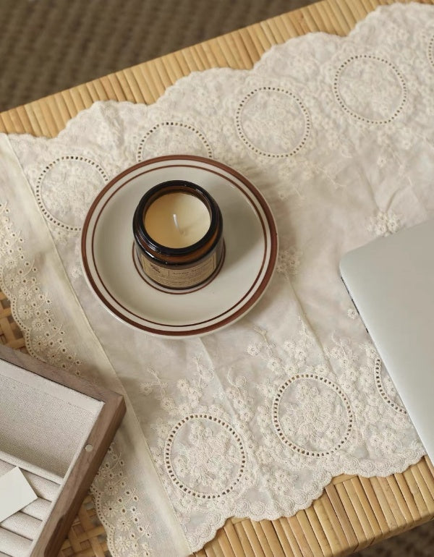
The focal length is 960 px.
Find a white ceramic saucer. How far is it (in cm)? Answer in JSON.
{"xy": [181, 304], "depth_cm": 79.8}
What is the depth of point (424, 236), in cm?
79.8
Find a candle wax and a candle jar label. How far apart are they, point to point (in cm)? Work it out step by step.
Candle wax: pixel (177, 220), depth ≈ 76.7 cm
Candle jar label: pixel (180, 273), depth ≈ 76.1 cm
Gap in the image plane ≈ 4.3 cm
Depth gap = 76.7 - 76.1 = 0.6 cm
Distance = √(gap in the image plane² + depth gap²) = √(4.3² + 0.6²) = 4.3 cm
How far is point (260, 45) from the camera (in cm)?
88.0
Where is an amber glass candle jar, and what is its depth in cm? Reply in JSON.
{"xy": [179, 234], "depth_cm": 76.7}
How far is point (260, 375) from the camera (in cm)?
80.4
